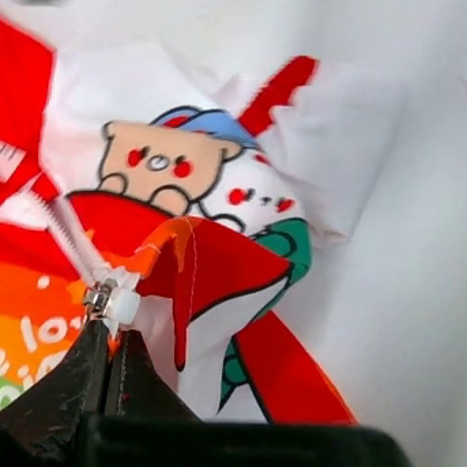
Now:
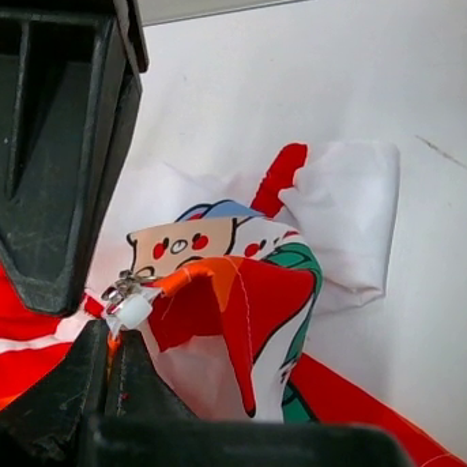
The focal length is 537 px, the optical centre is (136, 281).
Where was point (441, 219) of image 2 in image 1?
[428, 180]
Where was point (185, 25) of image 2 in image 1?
out of view
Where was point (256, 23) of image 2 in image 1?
out of view
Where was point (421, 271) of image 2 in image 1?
[391, 228]
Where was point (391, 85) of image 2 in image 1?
[425, 18]
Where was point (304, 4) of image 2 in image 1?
out of view
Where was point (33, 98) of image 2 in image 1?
out of view
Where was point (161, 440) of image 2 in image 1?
on the gripper
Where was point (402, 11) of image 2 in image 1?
out of view
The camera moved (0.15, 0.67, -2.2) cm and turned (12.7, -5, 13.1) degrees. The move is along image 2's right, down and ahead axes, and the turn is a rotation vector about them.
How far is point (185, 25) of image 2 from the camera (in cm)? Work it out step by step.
Same point in image 1: out of view, so can't triangulate
Estimated depth: about 64.1 cm
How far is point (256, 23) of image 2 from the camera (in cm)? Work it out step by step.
Same point in image 1: out of view, so can't triangulate
Estimated depth: about 58.9 cm
